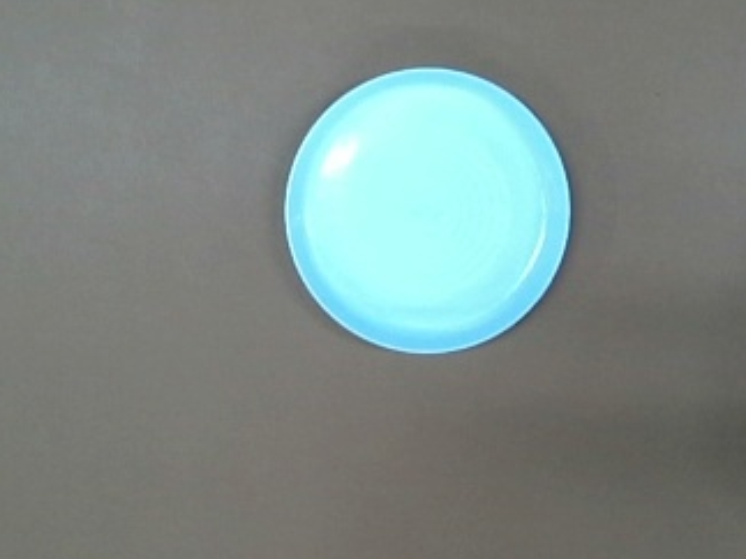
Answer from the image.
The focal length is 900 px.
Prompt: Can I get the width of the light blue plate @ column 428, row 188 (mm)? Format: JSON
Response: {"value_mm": 186}

